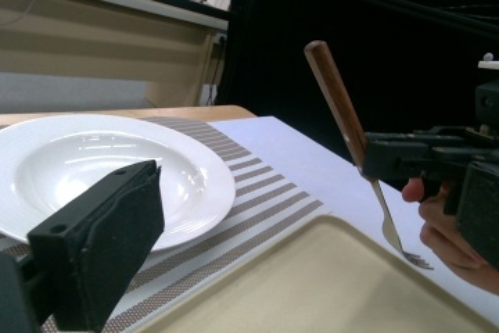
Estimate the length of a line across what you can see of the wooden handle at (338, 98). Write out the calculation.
Real size: about 7.7 cm
Edge pixels: (312, 41), (364, 155)
Size in the image = sqrt((364 - 312)^2 + (155 - 41)^2) = 125 px
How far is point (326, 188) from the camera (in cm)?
45.5
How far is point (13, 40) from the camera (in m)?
1.13
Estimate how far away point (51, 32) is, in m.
1.21
